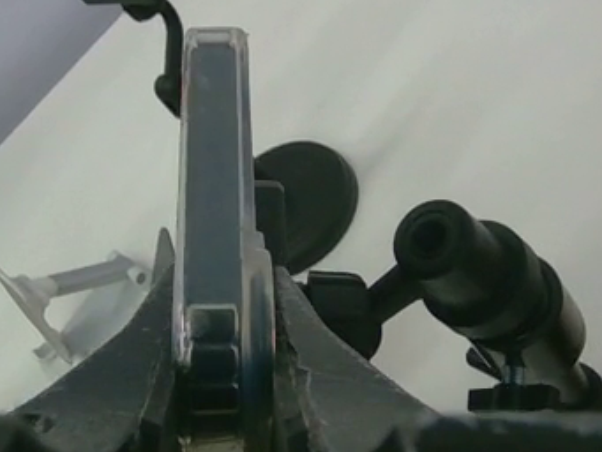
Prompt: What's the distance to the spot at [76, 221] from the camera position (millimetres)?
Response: 682 mm

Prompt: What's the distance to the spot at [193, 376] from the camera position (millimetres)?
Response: 100 mm

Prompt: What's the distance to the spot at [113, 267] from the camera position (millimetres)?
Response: 572 mm

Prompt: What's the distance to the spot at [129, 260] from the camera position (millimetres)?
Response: 584 mm

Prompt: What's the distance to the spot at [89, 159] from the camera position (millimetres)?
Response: 729 mm

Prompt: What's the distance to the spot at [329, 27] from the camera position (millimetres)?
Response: 656 mm

